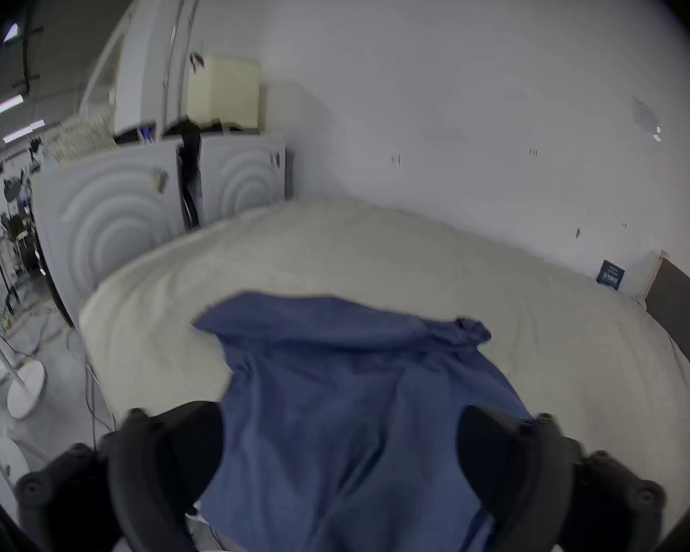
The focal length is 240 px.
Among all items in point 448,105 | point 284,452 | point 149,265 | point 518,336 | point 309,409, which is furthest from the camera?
point 448,105

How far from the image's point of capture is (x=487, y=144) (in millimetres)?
870

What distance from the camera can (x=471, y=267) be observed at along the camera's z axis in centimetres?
60.4

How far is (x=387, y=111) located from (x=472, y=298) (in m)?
1.061

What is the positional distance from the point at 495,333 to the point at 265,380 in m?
0.388

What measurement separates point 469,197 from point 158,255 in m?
1.247

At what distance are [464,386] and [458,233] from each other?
0.752m

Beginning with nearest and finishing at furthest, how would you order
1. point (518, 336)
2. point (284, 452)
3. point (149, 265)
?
point (284, 452) < point (518, 336) < point (149, 265)

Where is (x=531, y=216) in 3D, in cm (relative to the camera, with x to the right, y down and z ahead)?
(86.0, -29.0, 88.0)

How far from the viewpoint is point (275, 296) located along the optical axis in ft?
1.298

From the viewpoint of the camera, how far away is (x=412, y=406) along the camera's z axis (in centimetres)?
25.4

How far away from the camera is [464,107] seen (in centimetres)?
85.0

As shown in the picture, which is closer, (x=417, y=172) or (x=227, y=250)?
(x=227, y=250)

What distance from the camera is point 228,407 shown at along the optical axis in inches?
9.22

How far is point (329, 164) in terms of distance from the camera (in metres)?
1.340

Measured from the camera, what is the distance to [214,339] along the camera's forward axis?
0.323 metres

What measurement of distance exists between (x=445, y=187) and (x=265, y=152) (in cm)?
86.5

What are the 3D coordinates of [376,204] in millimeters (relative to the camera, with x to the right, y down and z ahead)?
(154, -350, 1134)

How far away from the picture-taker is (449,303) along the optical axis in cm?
44.5

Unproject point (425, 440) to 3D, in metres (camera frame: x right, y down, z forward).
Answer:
(0.086, 0.172, 0.206)

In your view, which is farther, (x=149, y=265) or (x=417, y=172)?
(x=417, y=172)

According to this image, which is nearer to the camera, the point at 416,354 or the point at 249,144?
the point at 416,354

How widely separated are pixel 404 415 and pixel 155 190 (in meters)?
0.969
